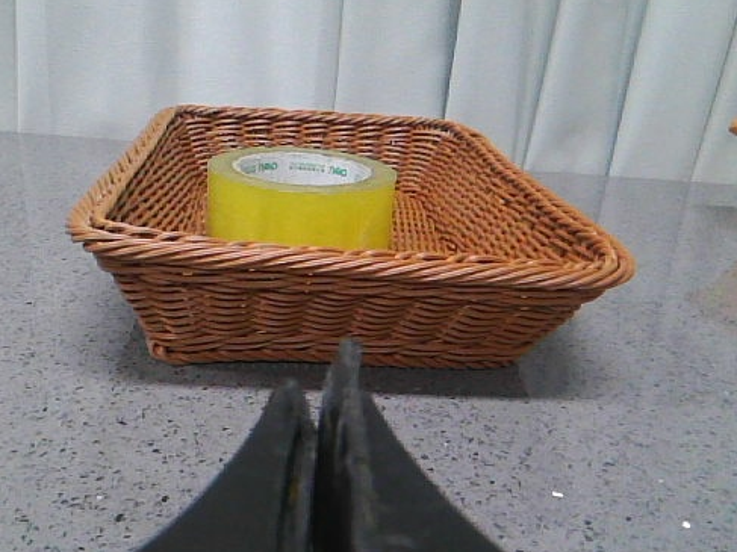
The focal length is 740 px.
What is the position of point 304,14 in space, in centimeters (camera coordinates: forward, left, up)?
(72.3, 6.2, 25.5)

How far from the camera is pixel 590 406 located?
0.338 metres

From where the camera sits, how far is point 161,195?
435 millimetres

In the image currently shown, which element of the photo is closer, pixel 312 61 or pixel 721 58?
pixel 312 61

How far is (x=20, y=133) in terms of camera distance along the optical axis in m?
0.735

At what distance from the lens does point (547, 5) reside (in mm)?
751

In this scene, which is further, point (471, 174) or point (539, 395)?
point (471, 174)

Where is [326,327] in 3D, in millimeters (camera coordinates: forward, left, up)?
(318, 18, -22)

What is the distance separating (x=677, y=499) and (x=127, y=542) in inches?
7.63

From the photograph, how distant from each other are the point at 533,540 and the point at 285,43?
0.596 metres

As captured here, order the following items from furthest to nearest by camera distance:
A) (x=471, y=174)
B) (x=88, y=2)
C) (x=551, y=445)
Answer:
(x=88, y=2) > (x=471, y=174) > (x=551, y=445)

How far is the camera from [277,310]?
0.306 meters

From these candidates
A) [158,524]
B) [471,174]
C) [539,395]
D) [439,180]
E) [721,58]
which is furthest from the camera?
[721,58]

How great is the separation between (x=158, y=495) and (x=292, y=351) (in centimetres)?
9.8

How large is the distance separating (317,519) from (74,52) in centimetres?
72.0

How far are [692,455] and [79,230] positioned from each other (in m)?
0.259

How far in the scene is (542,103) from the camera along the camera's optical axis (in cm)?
78.7

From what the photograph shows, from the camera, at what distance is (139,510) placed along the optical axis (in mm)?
239

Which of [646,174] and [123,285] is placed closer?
[123,285]

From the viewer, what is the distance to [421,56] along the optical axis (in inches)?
29.62

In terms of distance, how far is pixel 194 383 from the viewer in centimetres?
31.6

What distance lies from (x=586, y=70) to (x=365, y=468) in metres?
0.768

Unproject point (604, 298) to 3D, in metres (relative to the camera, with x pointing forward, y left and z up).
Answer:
(0.467, -0.145, -0.014)
